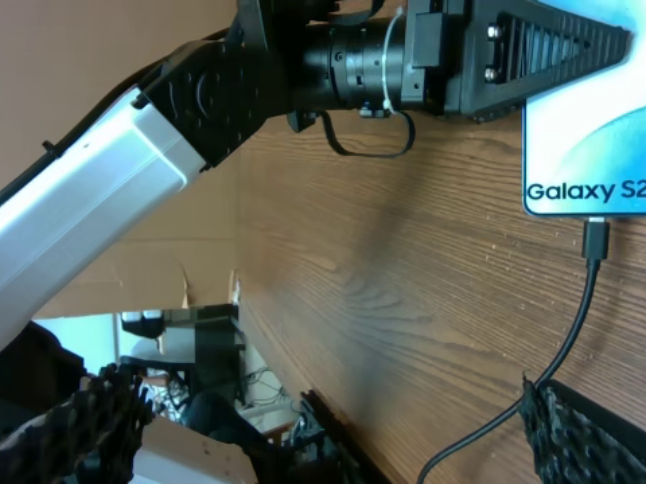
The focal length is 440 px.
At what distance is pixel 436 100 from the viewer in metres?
0.24

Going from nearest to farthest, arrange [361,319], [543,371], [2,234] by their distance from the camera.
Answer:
[2,234] < [543,371] < [361,319]

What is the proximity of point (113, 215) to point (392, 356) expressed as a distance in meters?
0.30

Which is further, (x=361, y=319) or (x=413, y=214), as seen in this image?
(x=361, y=319)

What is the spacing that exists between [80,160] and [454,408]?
0.34m

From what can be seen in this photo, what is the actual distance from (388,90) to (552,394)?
0.21m

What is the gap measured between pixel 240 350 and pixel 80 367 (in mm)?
3588

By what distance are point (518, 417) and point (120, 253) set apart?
80.8 centimetres

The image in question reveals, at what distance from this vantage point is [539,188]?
0.25 metres

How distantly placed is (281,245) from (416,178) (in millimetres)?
371

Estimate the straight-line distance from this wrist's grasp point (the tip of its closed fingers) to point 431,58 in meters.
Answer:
0.19

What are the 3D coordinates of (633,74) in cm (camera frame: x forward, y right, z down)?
(21.5, 15.9, -8.6)

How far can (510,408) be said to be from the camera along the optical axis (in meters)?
0.31

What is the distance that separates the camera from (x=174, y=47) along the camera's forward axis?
0.84m

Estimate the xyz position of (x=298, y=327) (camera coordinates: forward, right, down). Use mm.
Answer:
(688, -38, 134)

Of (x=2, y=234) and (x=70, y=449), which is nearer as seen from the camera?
(x=70, y=449)

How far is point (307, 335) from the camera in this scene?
65.6 centimetres

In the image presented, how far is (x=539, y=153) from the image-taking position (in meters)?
0.24

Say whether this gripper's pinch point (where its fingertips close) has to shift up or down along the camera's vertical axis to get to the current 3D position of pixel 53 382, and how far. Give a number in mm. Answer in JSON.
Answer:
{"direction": "down", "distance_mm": 59}

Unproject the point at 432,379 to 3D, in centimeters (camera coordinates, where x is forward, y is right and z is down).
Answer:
(39.7, 10.1, 12.7)

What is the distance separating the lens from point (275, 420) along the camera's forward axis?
3.32 meters

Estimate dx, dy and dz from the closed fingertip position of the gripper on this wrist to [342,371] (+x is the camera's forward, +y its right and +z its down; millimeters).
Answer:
(462, 21, 131)

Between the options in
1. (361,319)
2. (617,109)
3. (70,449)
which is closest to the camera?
(70,449)

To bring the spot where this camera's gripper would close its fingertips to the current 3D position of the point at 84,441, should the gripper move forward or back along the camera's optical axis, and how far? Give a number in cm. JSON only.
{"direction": "back", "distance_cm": 2.1}

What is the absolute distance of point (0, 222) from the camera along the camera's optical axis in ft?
0.81

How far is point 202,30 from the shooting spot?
0.86 meters

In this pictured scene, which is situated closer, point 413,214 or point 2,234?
point 2,234
